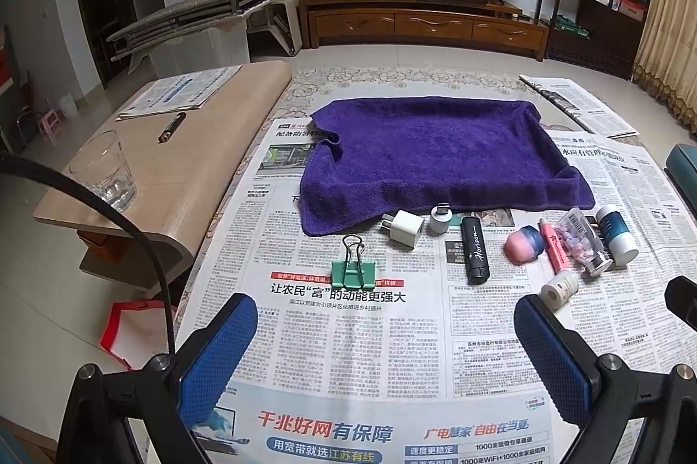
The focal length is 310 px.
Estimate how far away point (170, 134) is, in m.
0.398
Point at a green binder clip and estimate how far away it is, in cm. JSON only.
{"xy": [353, 267], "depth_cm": 28.8}
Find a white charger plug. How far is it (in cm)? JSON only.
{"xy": [405, 229], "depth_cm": 30.9}
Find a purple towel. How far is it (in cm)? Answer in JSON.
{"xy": [437, 157], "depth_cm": 42.0}
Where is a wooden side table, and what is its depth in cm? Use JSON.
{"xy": [207, 152], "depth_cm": 37.5}
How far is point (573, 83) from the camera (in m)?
0.682
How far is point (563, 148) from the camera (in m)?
0.458
